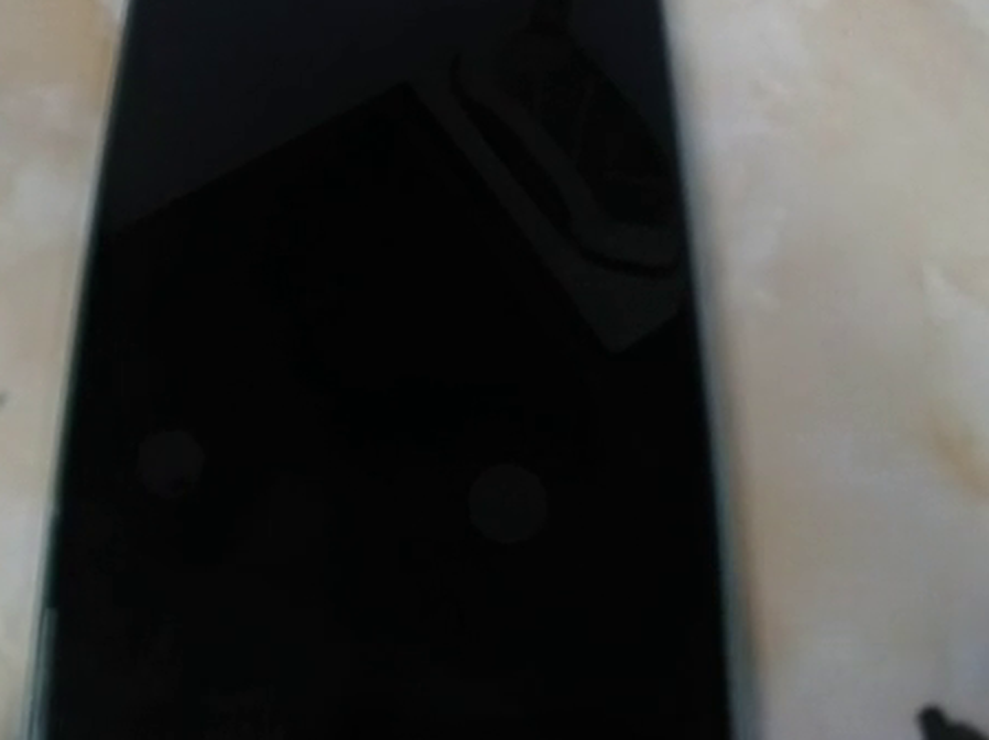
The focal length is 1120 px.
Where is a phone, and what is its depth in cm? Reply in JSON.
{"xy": [386, 490], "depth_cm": 11.5}
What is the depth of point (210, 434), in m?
0.118
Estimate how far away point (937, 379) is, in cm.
13.1
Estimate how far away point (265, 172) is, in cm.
13.3
